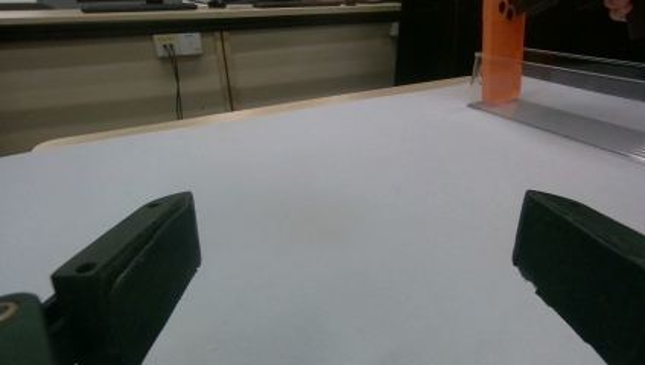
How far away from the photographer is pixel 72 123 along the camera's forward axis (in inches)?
48.73

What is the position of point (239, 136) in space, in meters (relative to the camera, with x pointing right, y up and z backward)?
(-0.097, 0.054, -0.385)

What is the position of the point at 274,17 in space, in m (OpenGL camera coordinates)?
(-0.210, 0.715, -1.422)

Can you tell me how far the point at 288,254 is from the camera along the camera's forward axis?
0.221 meters

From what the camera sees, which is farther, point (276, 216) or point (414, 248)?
point (276, 216)

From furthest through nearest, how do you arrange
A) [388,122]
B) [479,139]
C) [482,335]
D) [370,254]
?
[388,122] → [479,139] → [370,254] → [482,335]

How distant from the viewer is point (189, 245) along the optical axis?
87 mm

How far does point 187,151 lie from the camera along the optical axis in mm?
352

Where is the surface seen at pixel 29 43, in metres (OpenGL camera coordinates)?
(-0.968, 0.460, -1.083)

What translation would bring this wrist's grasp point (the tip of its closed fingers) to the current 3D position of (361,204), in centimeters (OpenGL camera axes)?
(2.2, -1.0, -15.7)

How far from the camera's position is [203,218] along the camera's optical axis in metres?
0.255

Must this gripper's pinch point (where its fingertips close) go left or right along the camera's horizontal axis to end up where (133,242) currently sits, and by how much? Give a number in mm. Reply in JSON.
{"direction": "left", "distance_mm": 48}

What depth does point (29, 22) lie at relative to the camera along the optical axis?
1.058 metres

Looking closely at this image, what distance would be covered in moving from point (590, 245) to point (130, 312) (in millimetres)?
94

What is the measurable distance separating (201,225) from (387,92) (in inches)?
17.78

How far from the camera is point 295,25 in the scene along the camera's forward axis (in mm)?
1496

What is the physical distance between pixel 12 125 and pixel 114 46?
1.467 ft

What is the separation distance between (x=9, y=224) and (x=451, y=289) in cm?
31.9

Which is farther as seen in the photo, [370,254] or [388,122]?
[388,122]

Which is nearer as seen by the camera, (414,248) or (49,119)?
(414,248)

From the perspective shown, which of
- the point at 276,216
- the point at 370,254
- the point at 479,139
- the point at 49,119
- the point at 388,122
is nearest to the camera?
the point at 370,254

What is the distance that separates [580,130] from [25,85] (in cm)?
154.1

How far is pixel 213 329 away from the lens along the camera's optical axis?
174mm

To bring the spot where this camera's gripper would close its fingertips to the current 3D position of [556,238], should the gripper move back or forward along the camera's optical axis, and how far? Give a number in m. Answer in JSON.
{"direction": "back", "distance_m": 0.036}

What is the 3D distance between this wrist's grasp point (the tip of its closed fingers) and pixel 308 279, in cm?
10.5

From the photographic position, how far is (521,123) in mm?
419

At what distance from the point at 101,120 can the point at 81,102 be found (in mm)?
89
